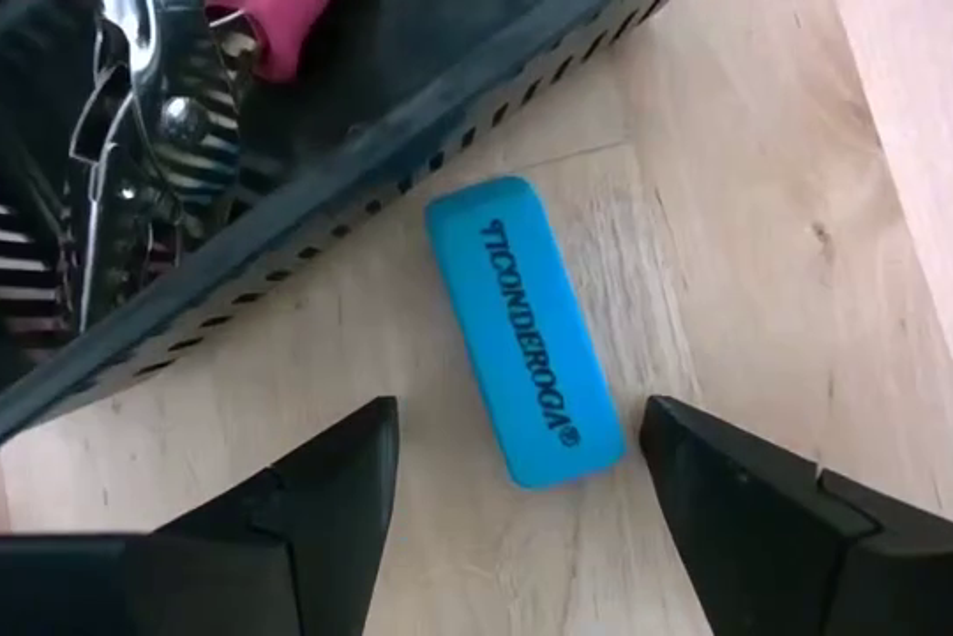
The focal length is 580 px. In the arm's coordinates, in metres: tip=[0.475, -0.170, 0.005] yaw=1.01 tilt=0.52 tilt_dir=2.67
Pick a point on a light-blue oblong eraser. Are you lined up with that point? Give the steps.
Light-blue oblong eraser: at (528, 375)
Where the gripper would land: (526, 417)
Gap right in the picture: about 0.000 m
Gap up in the picture: about 0.007 m
Picture right, in the arm's axes = (cos(yaw), sin(yaw)) = (cos(1.01), sin(1.01)) = (0.532, 0.847)
Picture up, in the arm's axes = (-sin(yaw), cos(yaw)) = (-0.847, 0.532)
Move = gap right * picture right + gap up * picture up = 0.000 * (0.532, 0.847) + 0.007 * (-0.847, 0.532) = (-0.006, 0.004) m
Target = tip + move = (0.475, -0.170) + (-0.006, 0.004) = (0.469, -0.166) m
Distance to move = sqrt((-0.006)^2 + 0.004^2) = 0.007 m
Lined up (within 0.02 m)? 0.007 < 0.02, so yes
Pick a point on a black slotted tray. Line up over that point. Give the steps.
Black slotted tray: at (341, 159)
Where the gripper would land: (526, 417)
Gap right in the picture: about -0.021 m
Gap up in the picture: about 0.028 m
Picture right, in the arm's axes = (cos(yaw), sin(yaw)) = (cos(1.01), sin(1.01)) = (0.532, 0.847)
Picture up, in the arm's axes = (-sin(yaw), cos(yaw)) = (-0.847, 0.532)
Move = gap right * picture right + gap up * picture up = -0.021 * (0.532, 0.847) + 0.028 * (-0.847, 0.532) = (-0.035, -0.003) m
Target = tip + move = (0.475, -0.170) + (-0.035, -0.003) = (0.440, -0.173) m
Distance to move = sqrt((-0.035)^2 + (-0.003)^2) = 0.035 m
Lined up before the move (within 0.02 m)? 0.035 >= 0.02, so no
